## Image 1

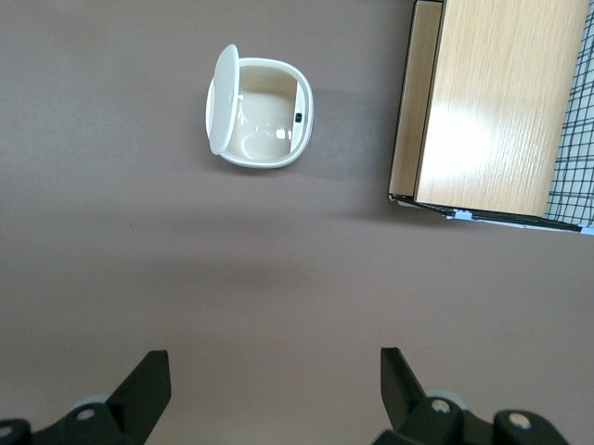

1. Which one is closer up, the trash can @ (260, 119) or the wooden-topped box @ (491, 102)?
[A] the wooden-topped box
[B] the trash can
A
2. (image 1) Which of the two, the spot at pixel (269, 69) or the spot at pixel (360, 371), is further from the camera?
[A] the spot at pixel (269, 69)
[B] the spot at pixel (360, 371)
B
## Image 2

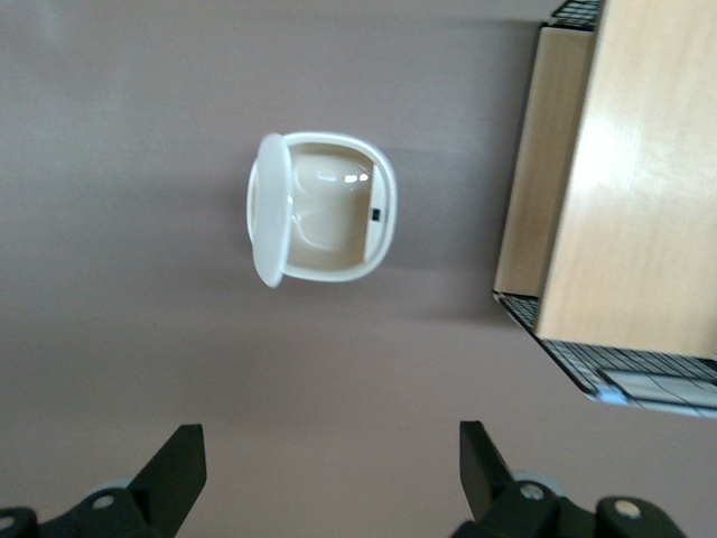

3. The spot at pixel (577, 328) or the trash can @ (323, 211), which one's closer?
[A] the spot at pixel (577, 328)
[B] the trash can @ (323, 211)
A
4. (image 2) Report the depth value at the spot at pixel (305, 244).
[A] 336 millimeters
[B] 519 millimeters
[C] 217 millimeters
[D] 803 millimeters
B
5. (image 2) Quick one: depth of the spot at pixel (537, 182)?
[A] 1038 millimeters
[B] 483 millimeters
B
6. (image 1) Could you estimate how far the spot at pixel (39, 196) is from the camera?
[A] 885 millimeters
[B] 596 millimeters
B
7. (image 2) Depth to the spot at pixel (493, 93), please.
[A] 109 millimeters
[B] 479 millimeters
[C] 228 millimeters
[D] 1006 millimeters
B
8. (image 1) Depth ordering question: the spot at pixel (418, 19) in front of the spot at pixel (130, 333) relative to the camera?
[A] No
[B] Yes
B
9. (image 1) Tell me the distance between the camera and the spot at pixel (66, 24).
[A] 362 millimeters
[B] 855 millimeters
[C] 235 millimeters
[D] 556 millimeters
D
